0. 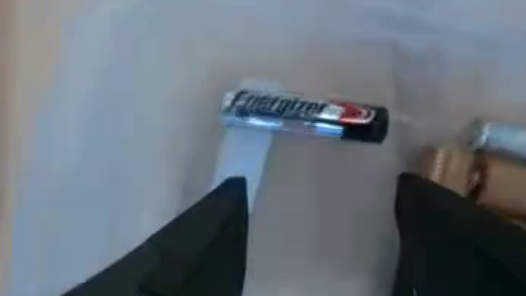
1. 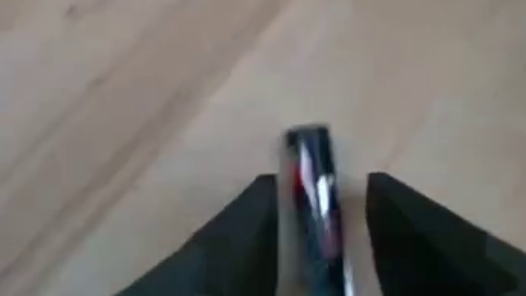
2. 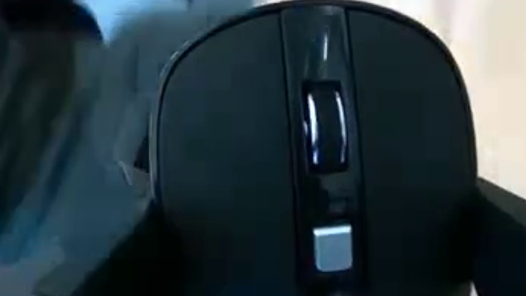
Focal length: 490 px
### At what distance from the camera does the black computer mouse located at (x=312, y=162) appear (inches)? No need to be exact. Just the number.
3

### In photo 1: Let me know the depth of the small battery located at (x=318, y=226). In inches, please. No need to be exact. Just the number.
4

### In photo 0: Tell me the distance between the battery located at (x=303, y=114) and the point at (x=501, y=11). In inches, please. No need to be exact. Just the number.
3

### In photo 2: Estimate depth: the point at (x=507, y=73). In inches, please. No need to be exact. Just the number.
8

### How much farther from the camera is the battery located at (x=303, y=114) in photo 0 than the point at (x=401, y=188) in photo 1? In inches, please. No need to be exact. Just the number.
1

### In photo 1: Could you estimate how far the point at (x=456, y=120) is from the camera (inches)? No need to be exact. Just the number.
4

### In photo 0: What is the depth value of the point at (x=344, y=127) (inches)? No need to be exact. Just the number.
5

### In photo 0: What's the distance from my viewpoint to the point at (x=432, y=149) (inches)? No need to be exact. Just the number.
5

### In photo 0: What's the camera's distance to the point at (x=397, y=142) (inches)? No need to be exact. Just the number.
5

